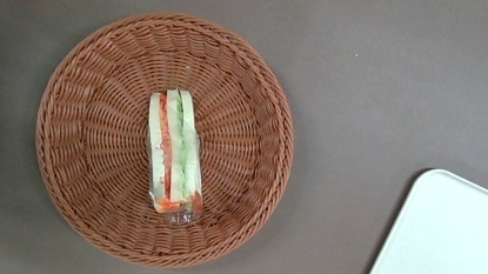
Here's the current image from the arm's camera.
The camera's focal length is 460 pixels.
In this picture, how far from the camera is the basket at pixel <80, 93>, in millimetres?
540 millimetres

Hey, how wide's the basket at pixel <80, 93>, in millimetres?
293 millimetres

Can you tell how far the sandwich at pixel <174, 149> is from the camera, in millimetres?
498 millimetres

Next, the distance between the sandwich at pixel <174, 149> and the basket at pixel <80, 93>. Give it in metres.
0.146 metres

